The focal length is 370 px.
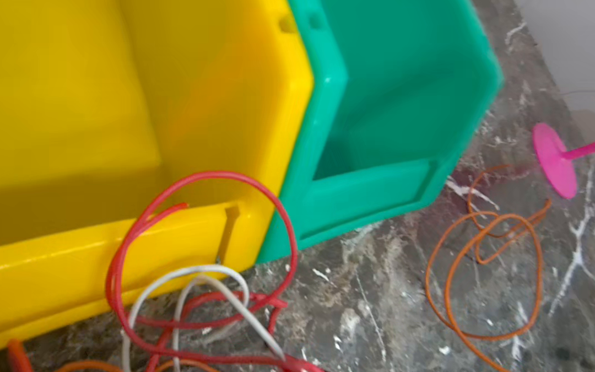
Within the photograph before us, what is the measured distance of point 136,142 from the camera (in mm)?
143

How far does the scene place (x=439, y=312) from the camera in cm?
25.1

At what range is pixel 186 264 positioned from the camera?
0.358ft

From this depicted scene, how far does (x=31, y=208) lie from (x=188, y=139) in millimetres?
60

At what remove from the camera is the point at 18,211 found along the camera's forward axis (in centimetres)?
10.6

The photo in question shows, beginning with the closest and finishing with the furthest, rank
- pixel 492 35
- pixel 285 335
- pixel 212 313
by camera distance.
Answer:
1. pixel 212 313
2. pixel 285 335
3. pixel 492 35

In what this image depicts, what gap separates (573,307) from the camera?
37.5 centimetres

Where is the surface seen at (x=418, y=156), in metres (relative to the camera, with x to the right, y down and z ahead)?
(0.058, -0.013, 0.210)

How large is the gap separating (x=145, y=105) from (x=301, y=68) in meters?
0.08

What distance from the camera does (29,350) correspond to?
10.0 cm

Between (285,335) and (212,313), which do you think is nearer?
(212,313)

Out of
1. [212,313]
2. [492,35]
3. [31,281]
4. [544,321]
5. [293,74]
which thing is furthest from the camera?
[492,35]

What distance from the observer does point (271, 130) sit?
0.10 m

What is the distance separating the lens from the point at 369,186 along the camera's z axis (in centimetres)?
16.7

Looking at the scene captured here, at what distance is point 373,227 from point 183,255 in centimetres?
14.7

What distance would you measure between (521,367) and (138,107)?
29.5cm

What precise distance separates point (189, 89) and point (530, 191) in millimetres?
355

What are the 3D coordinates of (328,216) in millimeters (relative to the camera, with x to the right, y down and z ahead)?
(10, 11, 152)

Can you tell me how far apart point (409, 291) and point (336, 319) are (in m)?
0.06

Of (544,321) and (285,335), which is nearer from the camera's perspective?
(285,335)

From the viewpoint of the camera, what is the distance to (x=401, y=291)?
233 millimetres

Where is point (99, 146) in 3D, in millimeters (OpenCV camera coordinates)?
(-77, -15, 132)

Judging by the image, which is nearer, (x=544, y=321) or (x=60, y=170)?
(x=60, y=170)
